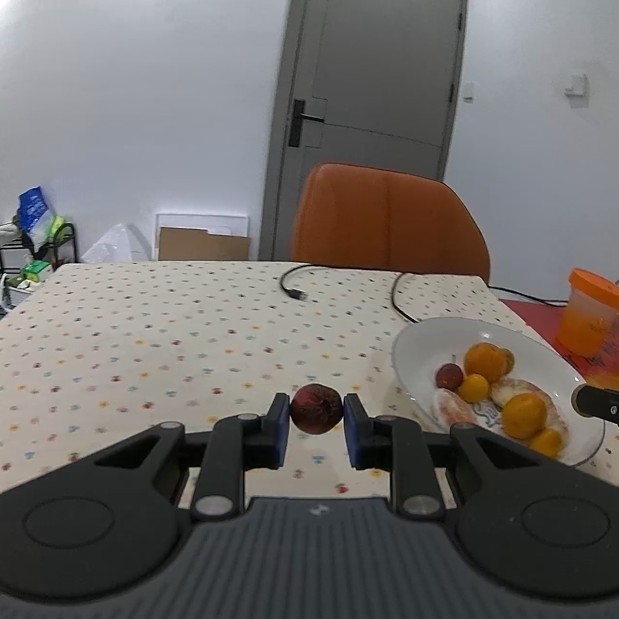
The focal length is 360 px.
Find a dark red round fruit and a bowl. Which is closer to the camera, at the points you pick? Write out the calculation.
Dark red round fruit: pixel (315, 407), depth ≈ 14.4 cm
Bowl: pixel (426, 344), depth ≈ 32.3 cm
Comparison: 14.4 < 32.3
Answer: dark red round fruit
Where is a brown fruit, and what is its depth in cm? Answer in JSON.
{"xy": [487, 360], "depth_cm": 29.4}
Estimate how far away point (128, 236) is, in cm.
141.7
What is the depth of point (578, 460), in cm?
18.3
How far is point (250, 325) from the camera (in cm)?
36.3
